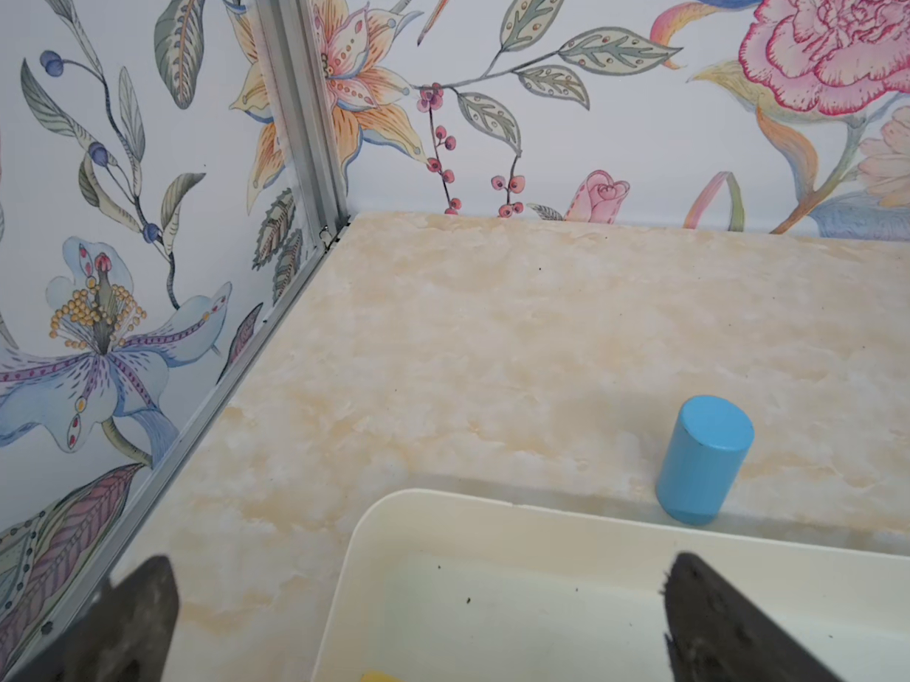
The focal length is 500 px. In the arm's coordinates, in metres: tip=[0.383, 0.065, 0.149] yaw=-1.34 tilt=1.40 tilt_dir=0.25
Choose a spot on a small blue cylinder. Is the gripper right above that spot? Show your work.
Small blue cylinder: at (706, 459)
Where the gripper would land: below the image
Gap right in the image ≈ 0.116 m
Gap up in the image ≈ 0.090 m
Image right, in the arm's axes = (cos(yaw), sin(yaw)) = (cos(-1.34), sin(-1.34)) = (0.229, -0.973)
Image up, in the arm's axes = (-sin(yaw), cos(yaw)) = (0.973, 0.229)
Move = gap right · image right + gap up · image up = 0.116 · (0.229, -0.973) + 0.090 · (0.973, 0.229) = (0.114, -0.092) m
New position = tip + move = (0.383, 0.065) + (0.114, -0.092) = (0.497, -0.027) m
Distance to move = √(0.114² + (-0.092)²) = 0.146 m
Lined up (within 0.02 m)? 0.146 ≥ 0.02, so no
